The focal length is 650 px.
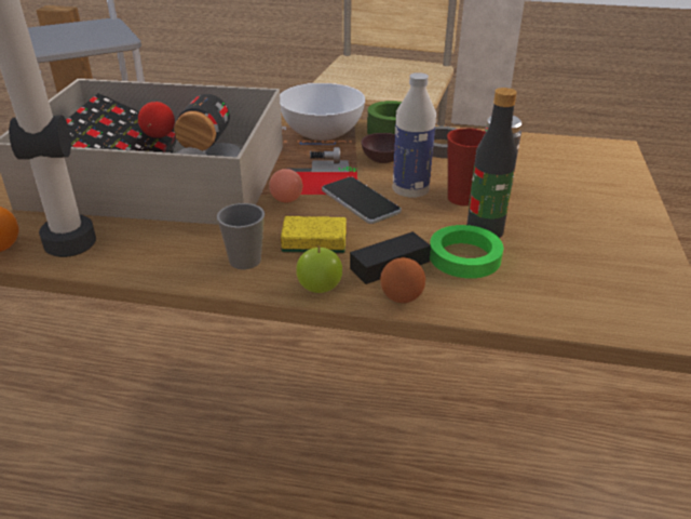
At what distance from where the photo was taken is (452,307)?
889 mm

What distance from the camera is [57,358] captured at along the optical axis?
177.1 cm

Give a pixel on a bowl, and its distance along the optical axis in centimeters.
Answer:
(322, 104), 140.2 centimeters

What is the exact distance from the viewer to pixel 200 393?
1671mm

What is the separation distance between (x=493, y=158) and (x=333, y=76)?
144.6 centimetres

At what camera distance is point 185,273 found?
950mm

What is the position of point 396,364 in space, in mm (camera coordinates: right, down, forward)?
(138, 284, 1760)

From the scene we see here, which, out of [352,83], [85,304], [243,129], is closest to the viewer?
[243,129]

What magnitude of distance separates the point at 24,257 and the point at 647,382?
1506 mm

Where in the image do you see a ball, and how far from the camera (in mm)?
(285, 185), 1082 mm

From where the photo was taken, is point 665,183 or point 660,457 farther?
point 665,183

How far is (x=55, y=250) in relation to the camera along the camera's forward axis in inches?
38.18

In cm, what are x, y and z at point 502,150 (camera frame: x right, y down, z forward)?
(22.7, -15.7, 94.5)

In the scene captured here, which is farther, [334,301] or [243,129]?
[243,129]

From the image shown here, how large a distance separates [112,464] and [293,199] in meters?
0.817

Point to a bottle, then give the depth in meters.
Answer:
(495,168), 0.956 meters

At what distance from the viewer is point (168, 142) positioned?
1.190 metres

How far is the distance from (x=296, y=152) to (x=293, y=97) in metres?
0.160

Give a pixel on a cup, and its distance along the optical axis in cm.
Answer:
[461, 163], 106.5 cm

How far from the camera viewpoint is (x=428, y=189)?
1.150 meters

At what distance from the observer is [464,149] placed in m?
1.047
